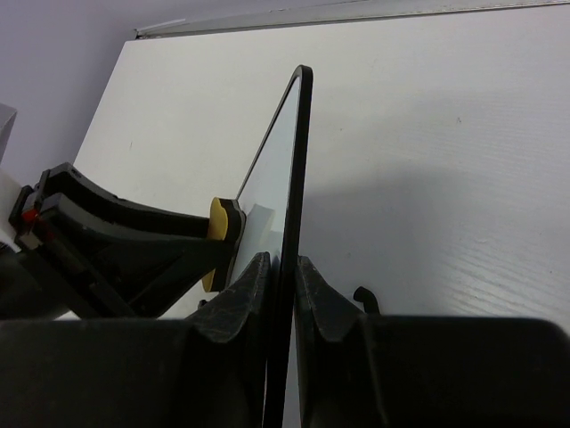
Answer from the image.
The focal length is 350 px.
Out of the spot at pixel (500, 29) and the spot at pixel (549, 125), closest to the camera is the spot at pixel (549, 125).
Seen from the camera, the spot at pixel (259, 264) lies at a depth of 13 centimetres.
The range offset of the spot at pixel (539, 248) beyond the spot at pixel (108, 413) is 18 centimetres.
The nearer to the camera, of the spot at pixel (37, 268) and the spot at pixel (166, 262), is the spot at pixel (37, 268).
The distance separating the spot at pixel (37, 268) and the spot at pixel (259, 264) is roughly 14 centimetres.
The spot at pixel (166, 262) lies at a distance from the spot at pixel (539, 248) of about 23 centimetres.
